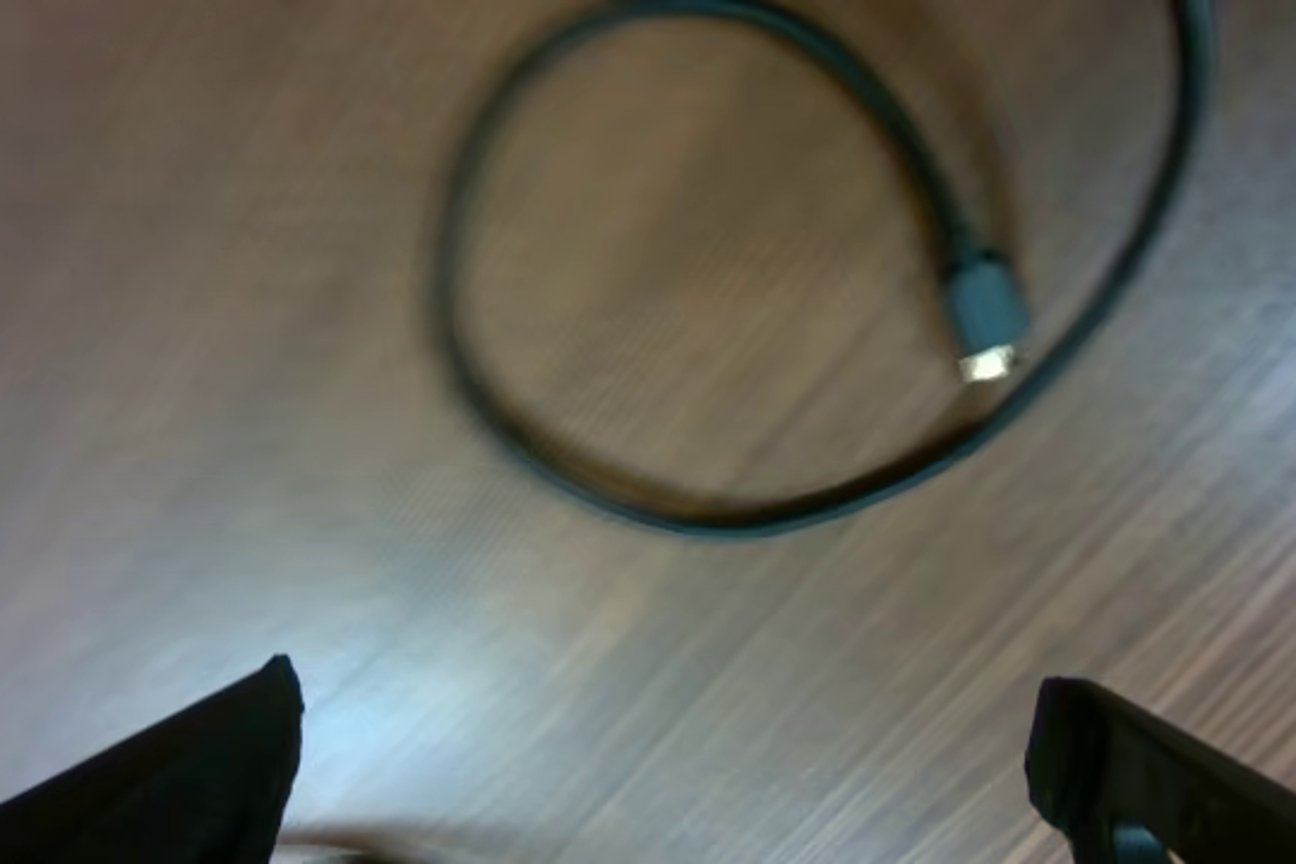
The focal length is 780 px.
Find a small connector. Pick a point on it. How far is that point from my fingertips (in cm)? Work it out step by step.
Where the fingertips would meet: pixel (674, 715), depth ≈ 9.5 cm
Small connector: pixel (990, 320), depth ≈ 17.7 cm
Ahead = object depth − fingertip depth = 17.7 − 9.5 = 8.2 cm
Right of the fingertips ≈ 7.2 cm
Down from the fingertips ≈ -6.0 cm
Distance = √(ahead² + right² + down²) = √(8.2² + 7.2² + (-6.0)²) = 12.5 cm
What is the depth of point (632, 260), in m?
0.19
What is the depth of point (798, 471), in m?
0.19
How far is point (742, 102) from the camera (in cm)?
17.8
